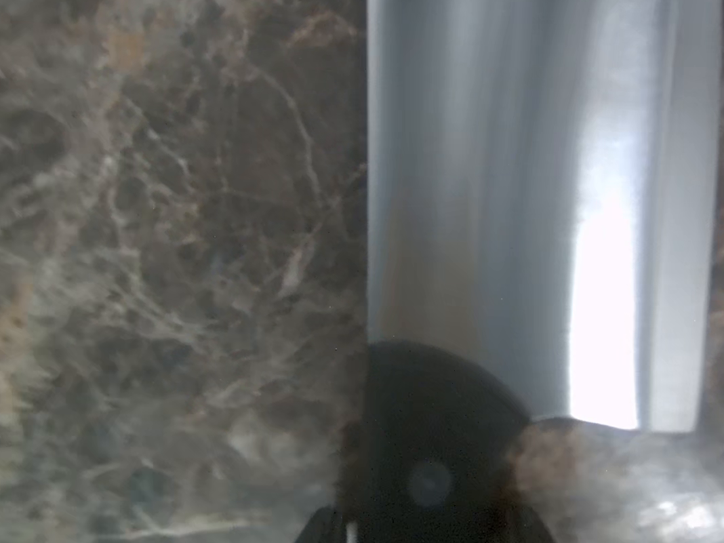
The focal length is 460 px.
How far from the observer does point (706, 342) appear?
8.1 cm

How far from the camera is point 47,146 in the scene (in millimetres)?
103

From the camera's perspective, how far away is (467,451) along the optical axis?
3.44 inches

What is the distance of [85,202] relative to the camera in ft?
0.339

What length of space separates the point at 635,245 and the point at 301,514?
0.286 ft

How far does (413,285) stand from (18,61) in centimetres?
9.1

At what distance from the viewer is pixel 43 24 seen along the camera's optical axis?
3.93 inches

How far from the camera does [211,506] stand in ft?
0.352

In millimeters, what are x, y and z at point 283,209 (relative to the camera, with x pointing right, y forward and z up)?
(-15, 96, 12)

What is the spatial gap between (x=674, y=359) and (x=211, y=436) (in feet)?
0.319

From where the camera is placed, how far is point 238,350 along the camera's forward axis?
3.99 inches

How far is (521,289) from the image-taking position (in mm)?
85

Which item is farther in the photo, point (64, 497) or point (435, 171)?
point (64, 497)

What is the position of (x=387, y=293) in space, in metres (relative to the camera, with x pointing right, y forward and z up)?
(0.006, 0.091, -0.004)

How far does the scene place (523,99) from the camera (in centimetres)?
8.3

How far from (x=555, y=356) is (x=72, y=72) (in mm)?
110

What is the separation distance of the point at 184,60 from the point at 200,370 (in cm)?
6.0

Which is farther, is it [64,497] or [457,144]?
[64,497]

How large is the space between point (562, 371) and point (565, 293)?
14 millimetres

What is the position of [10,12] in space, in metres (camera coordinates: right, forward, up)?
(-0.070, 0.101, 0.049)

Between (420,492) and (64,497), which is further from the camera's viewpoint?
(64,497)
